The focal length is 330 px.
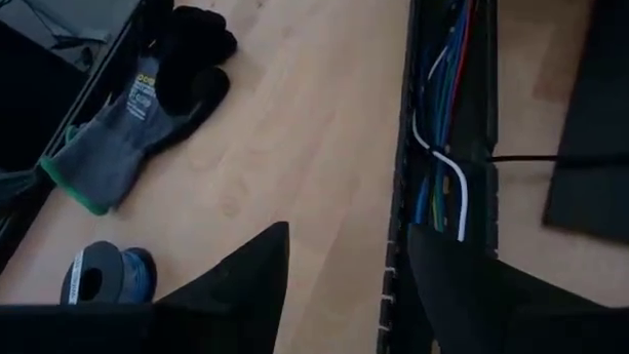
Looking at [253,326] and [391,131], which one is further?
[391,131]

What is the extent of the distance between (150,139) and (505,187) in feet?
1.004

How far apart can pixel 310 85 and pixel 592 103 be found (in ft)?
0.652

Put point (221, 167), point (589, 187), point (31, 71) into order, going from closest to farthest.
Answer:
1. point (589, 187)
2. point (221, 167)
3. point (31, 71)

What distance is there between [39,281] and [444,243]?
1.360 feet

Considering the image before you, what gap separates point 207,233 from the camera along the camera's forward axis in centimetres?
27.8

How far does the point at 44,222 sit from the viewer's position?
371 mm

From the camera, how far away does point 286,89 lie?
0.298 metres

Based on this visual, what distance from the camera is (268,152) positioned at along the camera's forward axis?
282mm

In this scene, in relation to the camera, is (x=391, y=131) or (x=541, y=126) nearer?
(x=541, y=126)

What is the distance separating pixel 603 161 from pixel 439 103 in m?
0.099

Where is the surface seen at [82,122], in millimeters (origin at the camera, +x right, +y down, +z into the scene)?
(-268, -63, 386)

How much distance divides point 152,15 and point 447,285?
35.3cm

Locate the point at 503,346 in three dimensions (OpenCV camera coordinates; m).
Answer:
(0.035, 0.031, 0.060)

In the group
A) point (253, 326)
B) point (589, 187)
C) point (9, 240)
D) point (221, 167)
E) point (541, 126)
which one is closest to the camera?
point (253, 326)

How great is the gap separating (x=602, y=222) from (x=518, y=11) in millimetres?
158

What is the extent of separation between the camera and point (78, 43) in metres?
2.265

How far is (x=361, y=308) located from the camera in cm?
21.0

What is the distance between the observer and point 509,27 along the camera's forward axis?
0.236 m

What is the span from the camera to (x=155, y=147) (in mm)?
325

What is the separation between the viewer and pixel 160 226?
0.301 m

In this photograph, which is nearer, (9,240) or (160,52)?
(160,52)

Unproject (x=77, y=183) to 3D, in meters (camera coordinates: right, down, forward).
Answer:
(-0.227, 0.006, 0.320)
